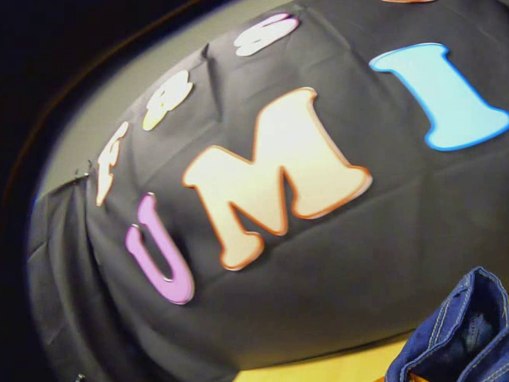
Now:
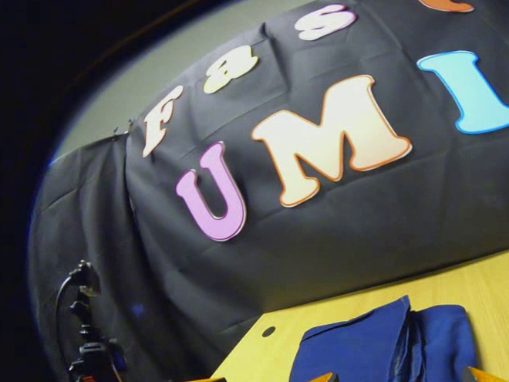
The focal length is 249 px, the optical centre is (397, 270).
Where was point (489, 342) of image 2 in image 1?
out of view
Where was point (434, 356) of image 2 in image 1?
out of view
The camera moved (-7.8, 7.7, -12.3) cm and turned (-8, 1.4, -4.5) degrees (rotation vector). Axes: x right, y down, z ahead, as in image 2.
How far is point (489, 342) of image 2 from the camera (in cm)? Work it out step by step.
Match in image 1: out of view, so can't triangulate
Estimated depth ≈ 41.1 cm
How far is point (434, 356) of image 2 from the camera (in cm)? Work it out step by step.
Match in image 1: out of view, so can't triangulate
Estimated depth ≈ 35.3 cm
